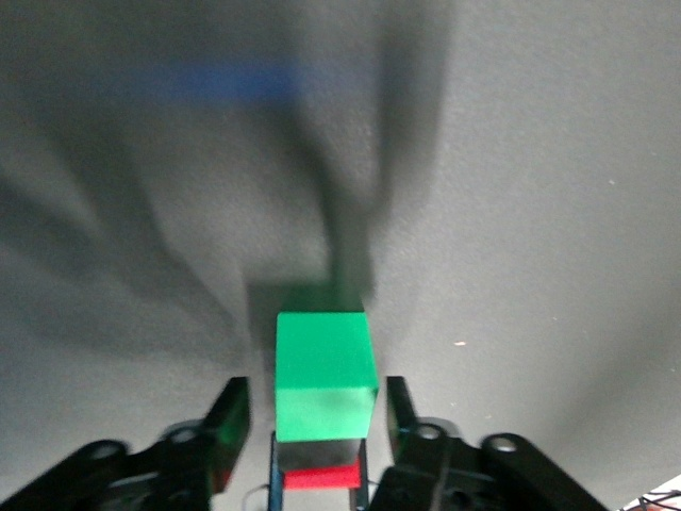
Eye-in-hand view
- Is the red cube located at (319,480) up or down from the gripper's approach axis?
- down
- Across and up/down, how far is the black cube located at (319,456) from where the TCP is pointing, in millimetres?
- 1 mm right, 17 mm down
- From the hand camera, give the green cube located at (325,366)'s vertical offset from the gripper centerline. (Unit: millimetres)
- 29 mm up
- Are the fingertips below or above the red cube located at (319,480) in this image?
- above
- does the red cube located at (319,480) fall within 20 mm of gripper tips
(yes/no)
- no
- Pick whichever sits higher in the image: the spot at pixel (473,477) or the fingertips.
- the fingertips
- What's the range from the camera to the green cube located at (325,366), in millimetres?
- 139 mm
